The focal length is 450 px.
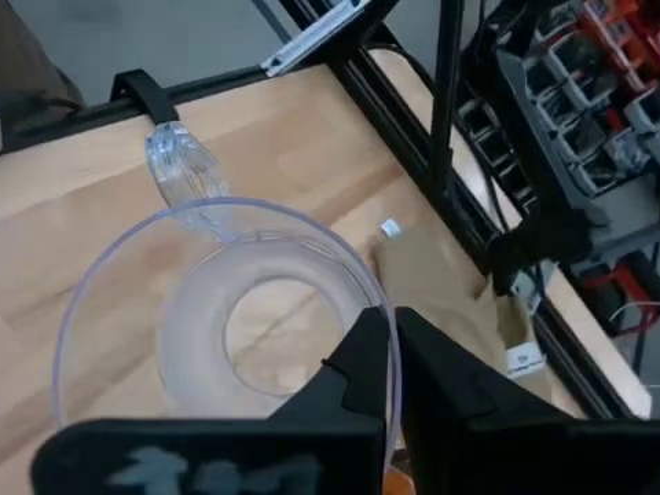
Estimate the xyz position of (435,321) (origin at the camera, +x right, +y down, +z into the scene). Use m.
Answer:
(0.119, 0.083, 0.497)

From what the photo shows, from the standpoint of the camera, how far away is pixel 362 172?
54.8 centimetres

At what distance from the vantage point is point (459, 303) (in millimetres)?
526

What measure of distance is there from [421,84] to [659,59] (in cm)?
151.3

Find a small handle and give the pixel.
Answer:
(180,164)

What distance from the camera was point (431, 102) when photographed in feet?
2.253

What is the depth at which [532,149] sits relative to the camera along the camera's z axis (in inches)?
21.15

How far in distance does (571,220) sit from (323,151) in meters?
0.298

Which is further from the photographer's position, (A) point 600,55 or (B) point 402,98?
(A) point 600,55

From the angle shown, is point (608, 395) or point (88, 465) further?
point (608, 395)

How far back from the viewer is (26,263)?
0.315m

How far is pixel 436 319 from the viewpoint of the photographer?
0.498 meters

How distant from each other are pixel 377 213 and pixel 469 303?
158 mm

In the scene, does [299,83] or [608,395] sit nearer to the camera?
[299,83]

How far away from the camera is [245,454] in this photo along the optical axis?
0.035m

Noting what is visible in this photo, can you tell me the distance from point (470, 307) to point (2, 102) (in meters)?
0.485

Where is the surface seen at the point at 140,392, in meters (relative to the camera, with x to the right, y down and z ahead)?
(-0.131, 0.101, 0.312)

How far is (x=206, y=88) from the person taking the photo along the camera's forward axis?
466mm
